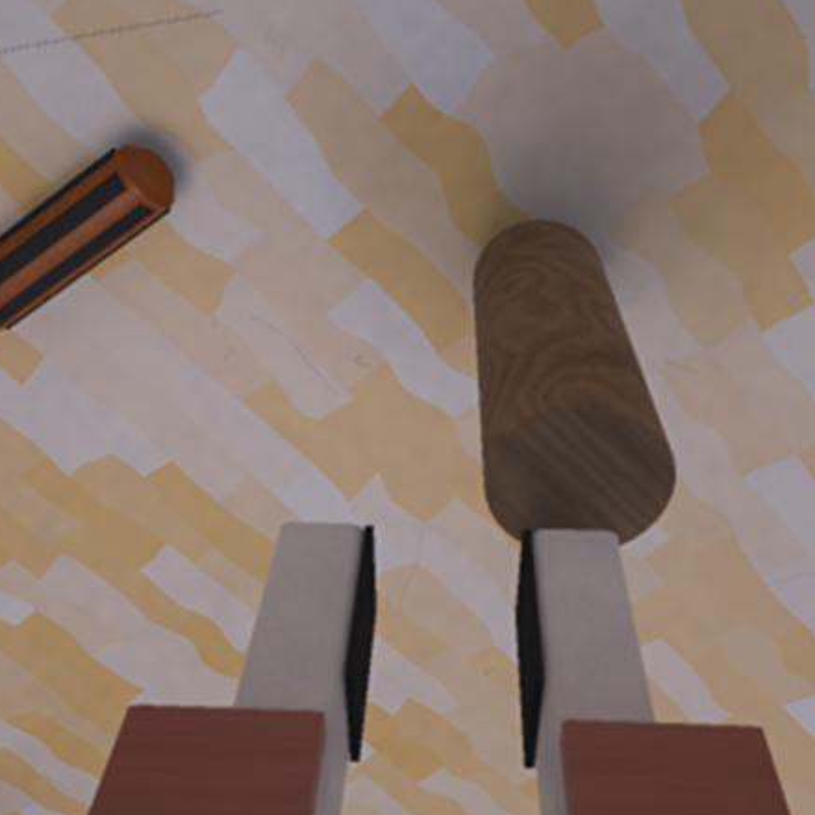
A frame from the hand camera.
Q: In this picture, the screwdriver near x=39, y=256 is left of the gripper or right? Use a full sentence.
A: Horizontally, the screwdriver near x=39, y=256 is offset from the gripper to the left.
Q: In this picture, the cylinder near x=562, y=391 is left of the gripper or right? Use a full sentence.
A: Horizontally, the cylinder near x=562, y=391 is offset from the gripper to the right.
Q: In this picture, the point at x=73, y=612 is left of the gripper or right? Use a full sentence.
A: Horizontally, the point at x=73, y=612 is offset from the gripper to the left.
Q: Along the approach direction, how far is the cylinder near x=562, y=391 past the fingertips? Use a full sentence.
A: The approach-axis offset between the TCP and the cylinder near x=562, y=391 is 1.4 centimetres.
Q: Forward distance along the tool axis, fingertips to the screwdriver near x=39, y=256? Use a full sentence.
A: The gripper's remaining advance to be level with the screwdriver near x=39, y=256 is 7.4 centimetres.
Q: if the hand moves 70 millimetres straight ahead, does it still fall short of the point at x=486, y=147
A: Yes.
